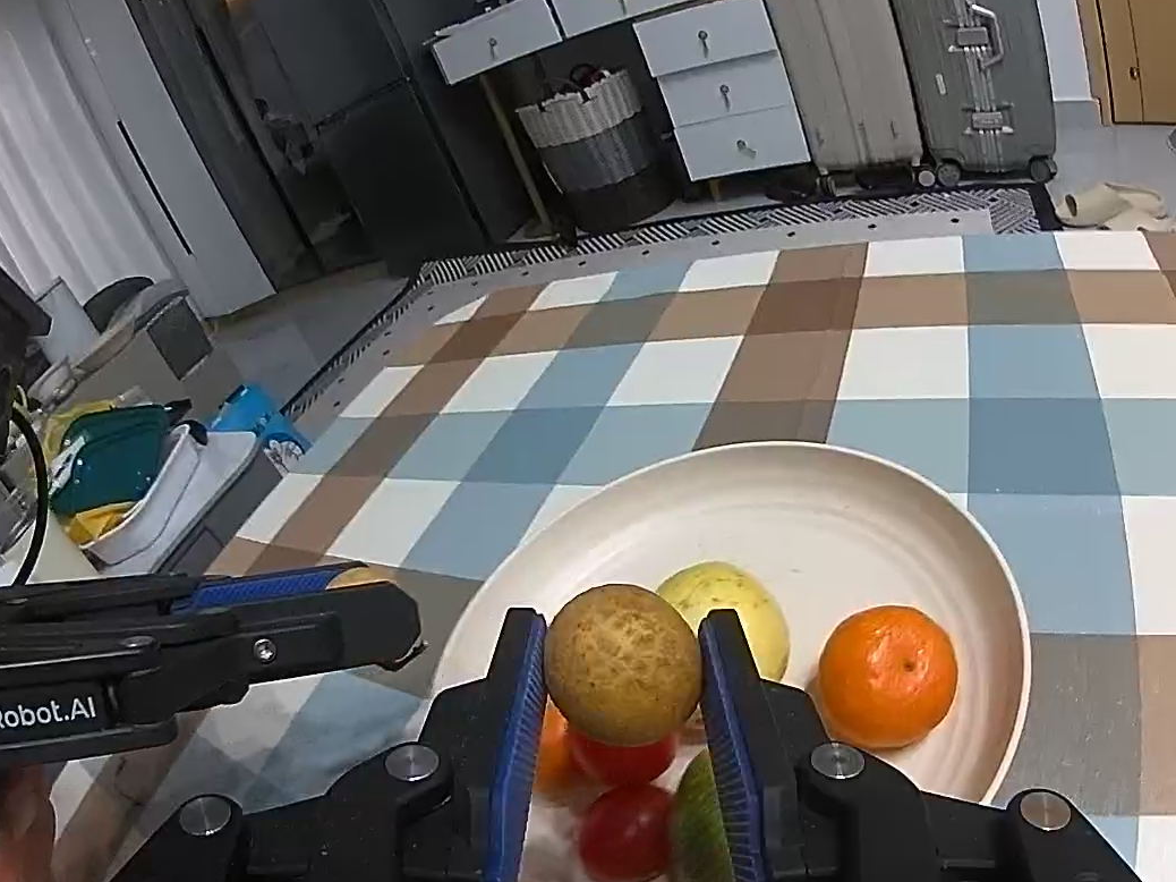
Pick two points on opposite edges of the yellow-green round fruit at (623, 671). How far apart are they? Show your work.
Real span: about 2.8 cm
Edge pixels: (623, 585), (623, 745)
Span in the image = 745 - 585 = 160 px
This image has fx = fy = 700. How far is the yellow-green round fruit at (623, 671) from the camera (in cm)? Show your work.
Distance from the camera = focal length * real span / span in the image = 700 * 2.8 / 160 = 12.2 cm
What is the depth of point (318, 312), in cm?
251.7
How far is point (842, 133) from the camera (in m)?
1.538
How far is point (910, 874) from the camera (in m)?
0.059
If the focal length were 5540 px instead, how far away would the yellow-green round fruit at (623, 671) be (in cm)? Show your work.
Distance from the camera = focal length * real span / span in the image = 5540 * 2.8 / 160 = 96.9 cm
